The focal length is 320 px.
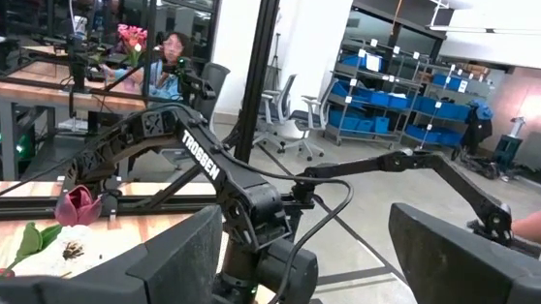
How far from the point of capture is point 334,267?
7.154 ft

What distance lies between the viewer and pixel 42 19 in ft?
12.426

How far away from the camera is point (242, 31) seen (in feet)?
16.130

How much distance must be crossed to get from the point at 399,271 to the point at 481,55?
503.8cm

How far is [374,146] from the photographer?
569.6 cm

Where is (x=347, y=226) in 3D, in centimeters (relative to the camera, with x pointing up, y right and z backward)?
(-67.1, 69.8, -279.5)

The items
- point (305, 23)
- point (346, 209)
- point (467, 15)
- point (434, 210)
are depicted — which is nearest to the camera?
point (346, 209)

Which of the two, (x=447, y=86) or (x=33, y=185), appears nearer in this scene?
(x=33, y=185)

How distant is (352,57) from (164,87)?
3.700 m

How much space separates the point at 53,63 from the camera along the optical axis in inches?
87.50

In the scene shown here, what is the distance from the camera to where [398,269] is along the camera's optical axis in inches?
90.97

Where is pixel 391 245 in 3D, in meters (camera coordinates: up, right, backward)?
(-0.806, 1.041, -2.638)

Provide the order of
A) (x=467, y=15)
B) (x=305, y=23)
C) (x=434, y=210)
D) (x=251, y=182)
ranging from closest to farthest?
(x=251, y=182) → (x=434, y=210) → (x=305, y=23) → (x=467, y=15)

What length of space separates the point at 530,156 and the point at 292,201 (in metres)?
5.907

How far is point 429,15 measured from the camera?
5.763 metres

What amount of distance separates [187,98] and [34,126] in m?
1.427

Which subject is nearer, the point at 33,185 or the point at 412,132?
the point at 33,185

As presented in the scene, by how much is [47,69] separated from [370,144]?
16.140 ft

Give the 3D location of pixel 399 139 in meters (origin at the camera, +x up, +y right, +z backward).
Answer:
(0.232, 2.498, -5.980)

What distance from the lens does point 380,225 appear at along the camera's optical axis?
9.719 feet

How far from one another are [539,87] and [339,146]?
133.48 inches

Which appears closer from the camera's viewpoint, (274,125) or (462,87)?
(274,125)

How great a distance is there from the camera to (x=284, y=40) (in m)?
4.470
